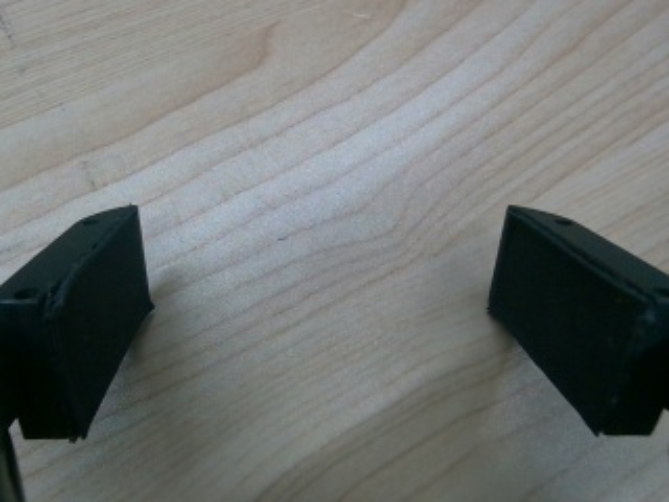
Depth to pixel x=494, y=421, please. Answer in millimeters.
103 millimeters.
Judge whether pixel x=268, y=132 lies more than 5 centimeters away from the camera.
Yes.
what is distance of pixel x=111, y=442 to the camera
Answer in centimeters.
9.0 centimeters.
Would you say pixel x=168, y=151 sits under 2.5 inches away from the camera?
No.
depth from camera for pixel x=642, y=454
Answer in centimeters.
9.8 centimeters.
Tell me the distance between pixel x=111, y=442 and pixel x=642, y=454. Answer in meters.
0.109 meters.
